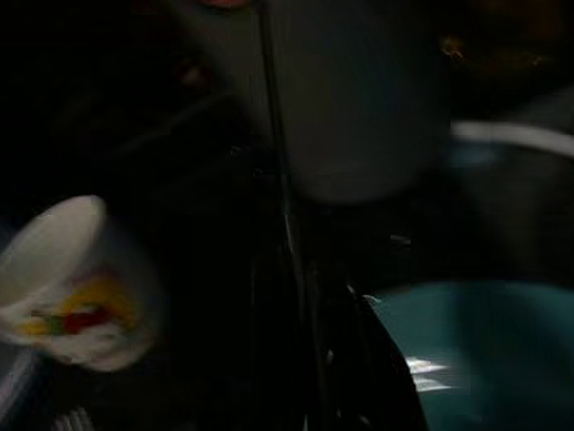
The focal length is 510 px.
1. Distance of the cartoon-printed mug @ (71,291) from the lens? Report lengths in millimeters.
272 mm
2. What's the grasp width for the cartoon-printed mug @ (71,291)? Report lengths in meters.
0.087 m
